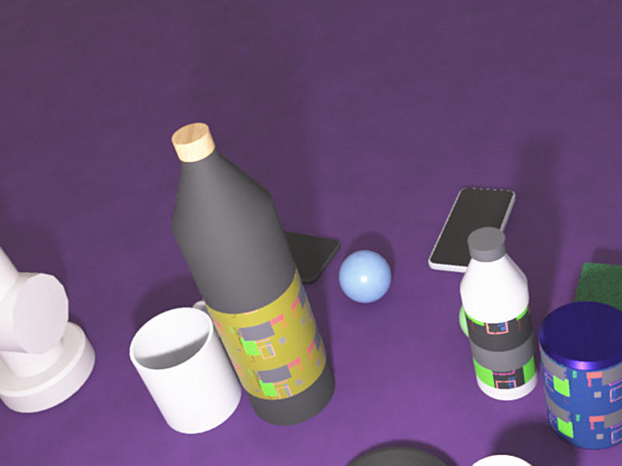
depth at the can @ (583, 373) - 63 centimeters
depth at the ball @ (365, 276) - 86 centimeters
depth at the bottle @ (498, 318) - 68 centimeters
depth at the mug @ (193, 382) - 77 centimeters
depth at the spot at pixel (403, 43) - 135 centimeters
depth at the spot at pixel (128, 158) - 128 centimeters
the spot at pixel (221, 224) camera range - 65 centimeters
